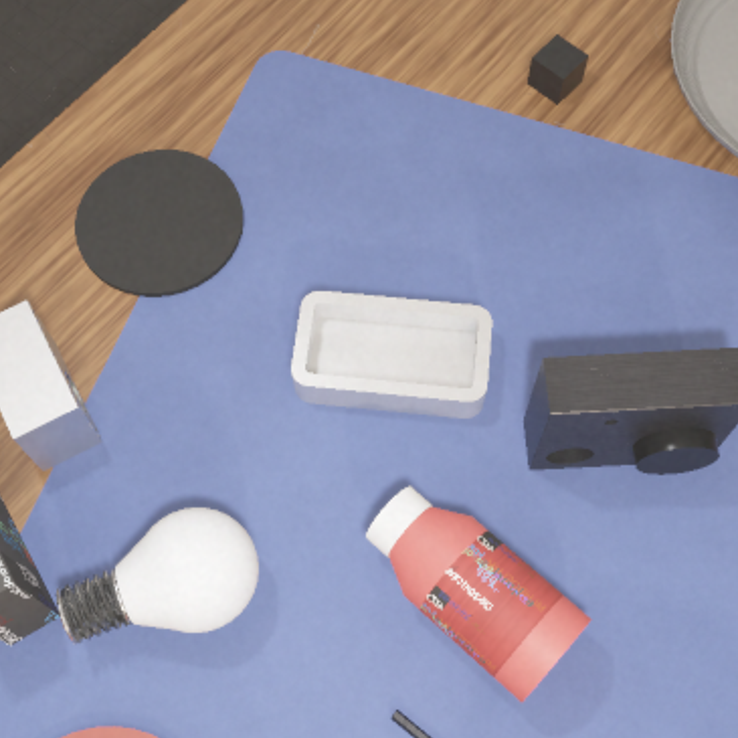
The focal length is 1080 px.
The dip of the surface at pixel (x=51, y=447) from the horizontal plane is 90°.
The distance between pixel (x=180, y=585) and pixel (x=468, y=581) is 117 mm.
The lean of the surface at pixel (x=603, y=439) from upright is 0°.
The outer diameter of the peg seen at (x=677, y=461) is 36 mm.
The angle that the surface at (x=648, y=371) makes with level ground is 0°.
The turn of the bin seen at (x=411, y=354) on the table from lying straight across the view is 6°.
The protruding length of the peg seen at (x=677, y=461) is 9 mm.
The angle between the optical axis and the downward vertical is 24°.
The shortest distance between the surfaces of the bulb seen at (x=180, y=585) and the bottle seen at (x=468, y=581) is 48 mm.
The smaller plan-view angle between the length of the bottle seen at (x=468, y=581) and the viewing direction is 45°.
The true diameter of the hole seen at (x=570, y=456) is 22 mm.
